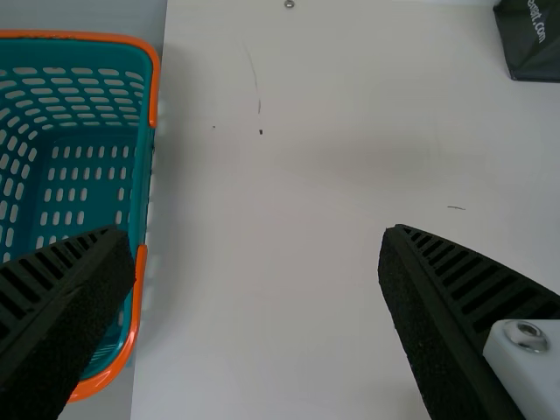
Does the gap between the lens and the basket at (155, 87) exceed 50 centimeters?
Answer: no
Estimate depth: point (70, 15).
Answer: Roughly 51.7 centimeters.
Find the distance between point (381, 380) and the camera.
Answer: Looks like 35.2 centimeters.
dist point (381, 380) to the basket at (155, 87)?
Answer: I get 38.5 centimeters.
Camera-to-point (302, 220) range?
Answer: I'd estimate 39.4 centimeters.
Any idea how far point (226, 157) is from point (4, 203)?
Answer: My estimate is 31.6 centimeters.
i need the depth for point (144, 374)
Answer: Approximately 33.6 centimeters.
